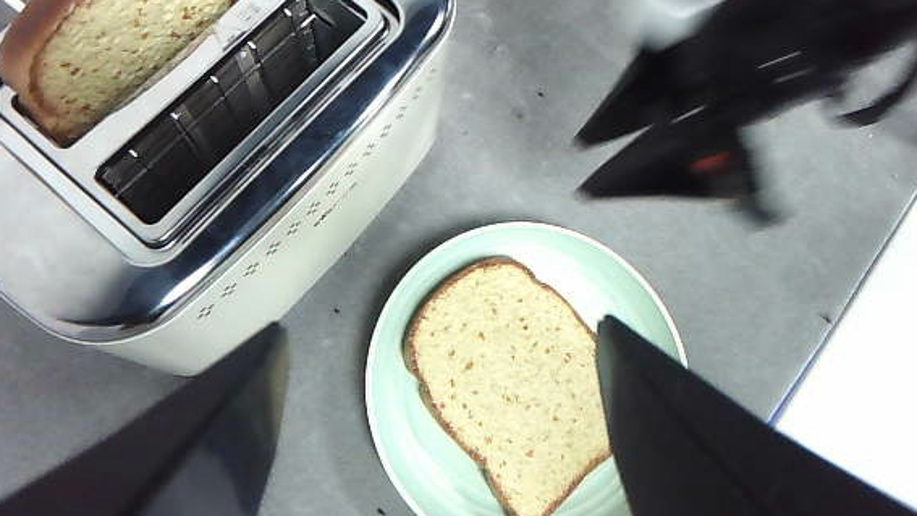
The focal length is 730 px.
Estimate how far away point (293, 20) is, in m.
0.38
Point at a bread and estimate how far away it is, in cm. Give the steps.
Pixel: (502, 356)
Opposite edges: (446, 279), (584, 475)
Apparent size = sqrt((584 - 446)**2 + (475 - 279)**2) = 240 px
True size ~ 13.4 cm
Distance = focal length * true size / apparent size = 730 * 13.4 / 240 = 40.8 cm
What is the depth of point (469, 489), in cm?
43.4
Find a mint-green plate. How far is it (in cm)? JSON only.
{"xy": [434, 473], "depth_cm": 43.7}
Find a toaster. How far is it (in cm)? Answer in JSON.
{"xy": [152, 241], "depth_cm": 30.9}
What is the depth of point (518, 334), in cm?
44.0
